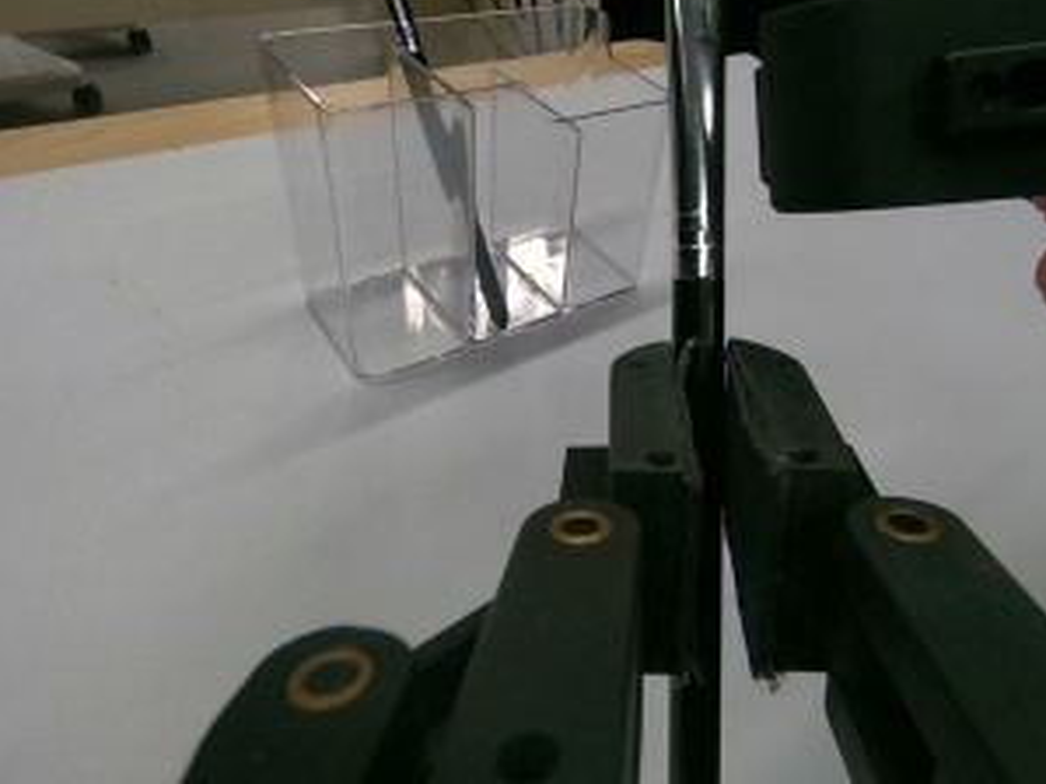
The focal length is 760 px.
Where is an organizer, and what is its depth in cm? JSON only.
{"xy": [505, 134], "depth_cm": 23.7}
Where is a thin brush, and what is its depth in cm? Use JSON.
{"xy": [708, 400], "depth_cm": 9.1}
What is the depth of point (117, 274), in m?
0.295
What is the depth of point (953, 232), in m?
0.407
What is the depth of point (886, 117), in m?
0.086
